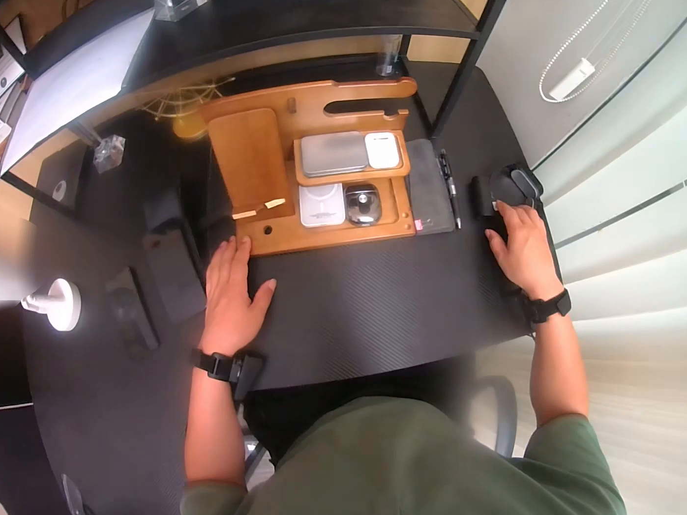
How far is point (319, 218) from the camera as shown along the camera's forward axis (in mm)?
447

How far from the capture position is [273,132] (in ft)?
1.15

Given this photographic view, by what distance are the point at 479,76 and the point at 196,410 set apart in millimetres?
835

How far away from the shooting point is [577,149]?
387mm

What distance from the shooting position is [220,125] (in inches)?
12.97

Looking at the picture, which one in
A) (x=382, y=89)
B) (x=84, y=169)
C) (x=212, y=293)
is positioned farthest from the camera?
(x=84, y=169)

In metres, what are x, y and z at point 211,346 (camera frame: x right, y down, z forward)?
(-0.171, 0.114, 0.354)

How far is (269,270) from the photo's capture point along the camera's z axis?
472 millimetres

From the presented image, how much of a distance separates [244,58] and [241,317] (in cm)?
53.4

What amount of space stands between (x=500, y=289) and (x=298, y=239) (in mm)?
335

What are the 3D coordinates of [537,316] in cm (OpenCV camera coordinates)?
(27.0, 8.2, 35.6)

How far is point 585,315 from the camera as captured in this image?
365 millimetres

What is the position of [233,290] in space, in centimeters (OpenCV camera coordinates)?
(-15.0, 4.4, 39.2)

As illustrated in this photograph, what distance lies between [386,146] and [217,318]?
12.91 inches

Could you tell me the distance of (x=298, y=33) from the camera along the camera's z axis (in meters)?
0.26

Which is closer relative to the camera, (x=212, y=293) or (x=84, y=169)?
(x=212, y=293)

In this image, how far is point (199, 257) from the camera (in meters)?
0.44

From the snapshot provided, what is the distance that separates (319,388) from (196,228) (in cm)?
37.3

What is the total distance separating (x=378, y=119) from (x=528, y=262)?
30.0 cm

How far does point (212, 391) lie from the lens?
0.34 m

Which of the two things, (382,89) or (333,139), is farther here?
(333,139)

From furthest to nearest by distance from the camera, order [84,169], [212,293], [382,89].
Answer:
[84,169], [212,293], [382,89]
